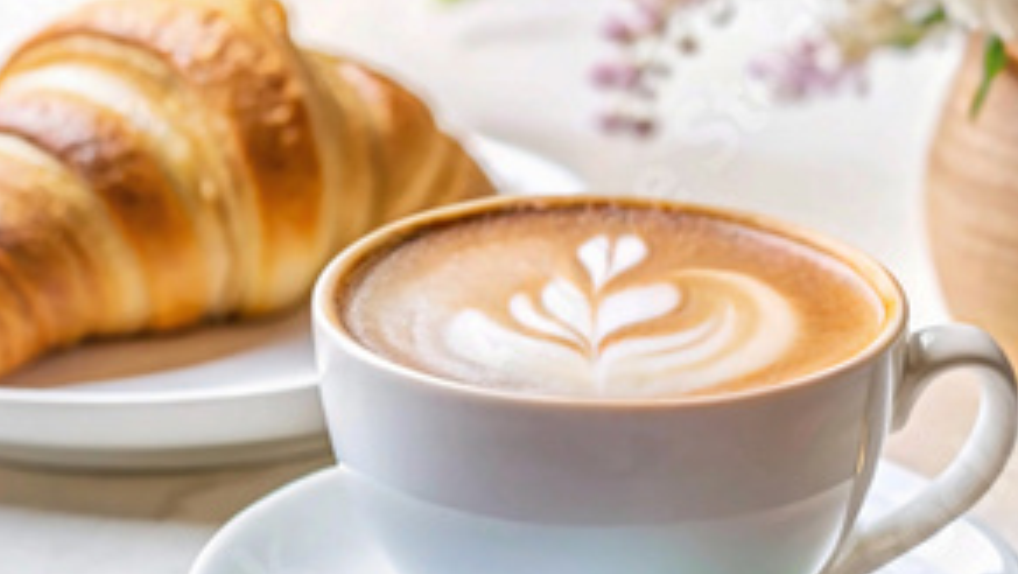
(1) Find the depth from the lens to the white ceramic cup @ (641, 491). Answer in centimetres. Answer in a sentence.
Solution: The estimated depth of the white ceramic cup @ (641, 491) from the camera is 54.6 centimetres.
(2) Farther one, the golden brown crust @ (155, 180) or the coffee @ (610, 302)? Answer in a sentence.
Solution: Of the golden brown crust @ (155, 180) and the coffee @ (610, 302), the more remote from the camera is the golden brown crust.
